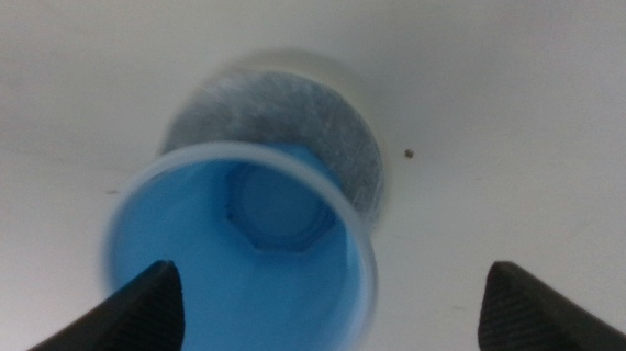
the surface at (x=568, y=87) camera distance: 7.1 in
the empty cup near (x=243, y=253) distance from viewpoint: 7.8 in
the surface at (x=279, y=104) depth (from camera): 7.3 in
the surface at (x=403, y=173) camera range: 7.5 in
the surface at (x=403, y=173) / the empty cup near (x=243, y=253) distance: 2.8 in
3D dist the surface at (x=141, y=142) to the surface at (x=520, y=137): 5.7 in
distance camera to the surface at (x=267, y=108): 7.3 in
